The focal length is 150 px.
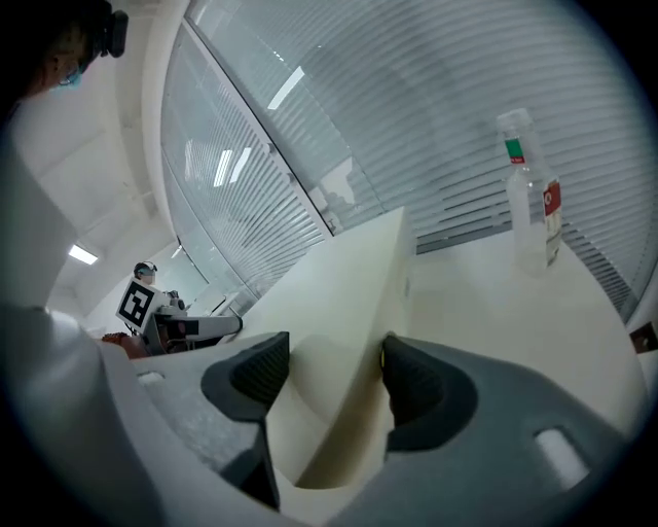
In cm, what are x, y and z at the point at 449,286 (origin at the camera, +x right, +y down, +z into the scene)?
(21.1, 5.0, 23.2)

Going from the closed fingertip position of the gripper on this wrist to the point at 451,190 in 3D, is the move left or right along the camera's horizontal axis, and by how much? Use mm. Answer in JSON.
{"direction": "right", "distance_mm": 255}

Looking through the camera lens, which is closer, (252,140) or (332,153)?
(332,153)

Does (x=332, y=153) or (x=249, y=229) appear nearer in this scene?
(x=332, y=153)

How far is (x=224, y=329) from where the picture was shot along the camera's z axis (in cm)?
17.3

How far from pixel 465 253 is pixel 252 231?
0.815 meters

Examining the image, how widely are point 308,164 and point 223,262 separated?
133.4 cm

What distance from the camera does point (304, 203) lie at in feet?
1.438

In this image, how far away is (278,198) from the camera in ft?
1.674

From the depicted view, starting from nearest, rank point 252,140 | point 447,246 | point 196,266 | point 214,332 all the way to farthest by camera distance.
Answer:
point 214,332
point 447,246
point 252,140
point 196,266

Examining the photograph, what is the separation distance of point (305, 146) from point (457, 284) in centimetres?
46.1

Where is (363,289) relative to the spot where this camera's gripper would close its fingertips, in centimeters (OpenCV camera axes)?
(3.1, -3.0, 0.4)

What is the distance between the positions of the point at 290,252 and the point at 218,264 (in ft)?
4.156

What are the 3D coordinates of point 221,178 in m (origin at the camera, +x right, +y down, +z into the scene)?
(-0.522, -0.384, 0.614)

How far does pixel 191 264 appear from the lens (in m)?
3.285

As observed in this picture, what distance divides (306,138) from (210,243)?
4.475 ft

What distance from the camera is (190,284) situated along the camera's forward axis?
3203 millimetres

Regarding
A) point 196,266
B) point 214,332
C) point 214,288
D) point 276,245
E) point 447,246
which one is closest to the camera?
point 214,332

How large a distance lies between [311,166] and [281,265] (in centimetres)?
50.5

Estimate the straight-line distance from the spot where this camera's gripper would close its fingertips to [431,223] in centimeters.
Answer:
34.3

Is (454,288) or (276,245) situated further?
(276,245)

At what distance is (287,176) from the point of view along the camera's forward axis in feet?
1.309

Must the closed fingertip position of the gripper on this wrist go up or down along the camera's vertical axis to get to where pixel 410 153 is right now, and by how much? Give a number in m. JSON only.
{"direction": "up", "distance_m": 0.263}

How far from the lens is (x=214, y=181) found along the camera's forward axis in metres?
0.663

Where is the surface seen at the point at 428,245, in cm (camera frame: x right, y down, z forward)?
(24.0, -3.1, 34.3)

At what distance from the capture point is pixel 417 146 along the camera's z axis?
0.243 m

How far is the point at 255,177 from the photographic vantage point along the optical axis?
506mm
